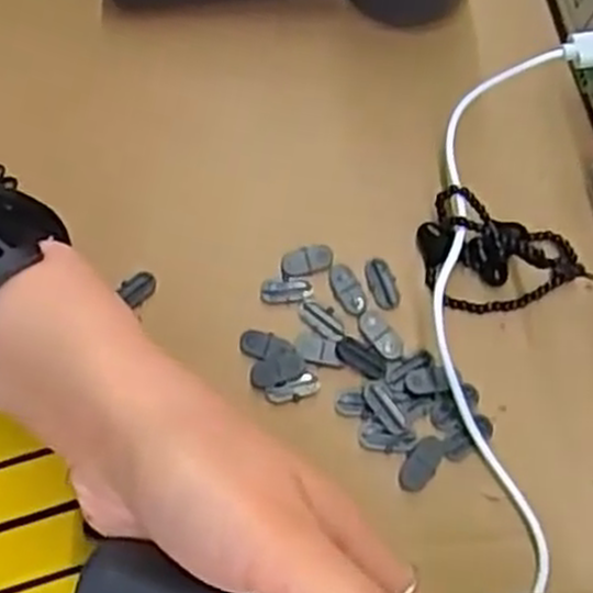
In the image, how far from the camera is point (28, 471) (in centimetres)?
29.5

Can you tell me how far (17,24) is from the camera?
373mm

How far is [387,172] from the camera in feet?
1.315

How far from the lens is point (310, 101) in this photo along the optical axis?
38.4cm

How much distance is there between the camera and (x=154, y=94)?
1.259 ft

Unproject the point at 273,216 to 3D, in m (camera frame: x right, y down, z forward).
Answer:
(-0.011, -0.040, 0.417)

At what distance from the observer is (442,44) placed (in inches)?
14.47

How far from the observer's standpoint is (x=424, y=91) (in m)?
0.380

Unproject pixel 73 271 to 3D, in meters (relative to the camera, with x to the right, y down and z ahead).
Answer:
(-0.068, -0.008, 0.257)

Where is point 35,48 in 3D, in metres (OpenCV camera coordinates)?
(-0.121, -0.115, 0.379)

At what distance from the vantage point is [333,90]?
0.381m

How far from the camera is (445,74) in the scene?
37.6 centimetres

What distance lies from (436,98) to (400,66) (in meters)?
0.023

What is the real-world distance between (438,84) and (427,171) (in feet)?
0.142
